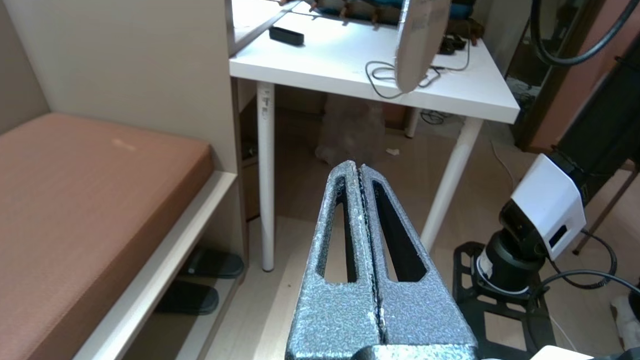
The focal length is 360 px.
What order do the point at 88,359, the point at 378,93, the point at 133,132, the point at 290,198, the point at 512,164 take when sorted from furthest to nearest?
the point at 512,164
the point at 290,198
the point at 133,132
the point at 378,93
the point at 88,359

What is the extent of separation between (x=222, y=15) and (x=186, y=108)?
24.3 centimetres

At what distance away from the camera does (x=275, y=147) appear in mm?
1773

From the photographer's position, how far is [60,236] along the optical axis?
603 millimetres

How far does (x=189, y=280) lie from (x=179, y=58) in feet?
2.053

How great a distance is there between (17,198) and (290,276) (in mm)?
772

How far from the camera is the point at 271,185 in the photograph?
998 mm

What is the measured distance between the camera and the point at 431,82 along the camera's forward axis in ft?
2.415

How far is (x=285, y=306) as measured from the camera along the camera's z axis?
1127mm

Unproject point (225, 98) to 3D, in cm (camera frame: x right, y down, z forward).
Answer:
(-21.3, -18.2, 81.5)

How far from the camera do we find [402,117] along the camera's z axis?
1918 millimetres

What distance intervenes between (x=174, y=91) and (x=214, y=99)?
95 millimetres

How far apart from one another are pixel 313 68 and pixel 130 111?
472mm

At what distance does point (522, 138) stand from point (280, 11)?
1.596 meters

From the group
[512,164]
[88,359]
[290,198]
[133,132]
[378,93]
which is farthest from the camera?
[512,164]

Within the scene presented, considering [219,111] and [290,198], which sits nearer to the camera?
[219,111]

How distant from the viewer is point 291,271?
1231mm

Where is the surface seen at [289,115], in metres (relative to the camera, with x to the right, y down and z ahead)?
(-0.167, -0.358, 2.008)

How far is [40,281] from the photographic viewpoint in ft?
1.748

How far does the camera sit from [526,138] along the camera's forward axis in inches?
77.04

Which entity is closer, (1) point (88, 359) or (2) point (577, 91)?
(1) point (88, 359)

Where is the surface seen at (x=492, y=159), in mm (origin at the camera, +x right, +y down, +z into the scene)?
(918, -108, 1905)
